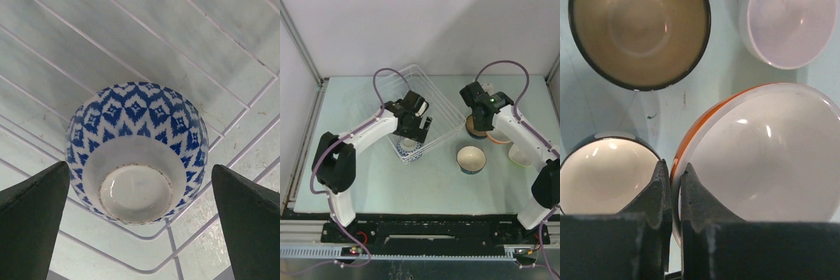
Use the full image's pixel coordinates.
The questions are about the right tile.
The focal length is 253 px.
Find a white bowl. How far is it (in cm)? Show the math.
Position in the image: (787, 29)
Edges: (741, 34), (831, 34)
Size in the image = 831 - 741 = 90 px
Actual size ≈ 10.5 cm
Depth = focal length * actual size / size in the image = 253 * 10.5 / 90 = 29.5 cm
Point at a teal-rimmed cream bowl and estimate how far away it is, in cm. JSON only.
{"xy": [598, 179], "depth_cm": 31.1}
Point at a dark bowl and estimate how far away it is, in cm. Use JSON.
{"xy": [638, 40], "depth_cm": 27.4}
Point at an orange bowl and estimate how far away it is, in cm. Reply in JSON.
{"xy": [774, 158], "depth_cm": 16.9}
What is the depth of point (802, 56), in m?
0.292
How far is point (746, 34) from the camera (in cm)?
27.8
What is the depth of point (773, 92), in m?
0.127
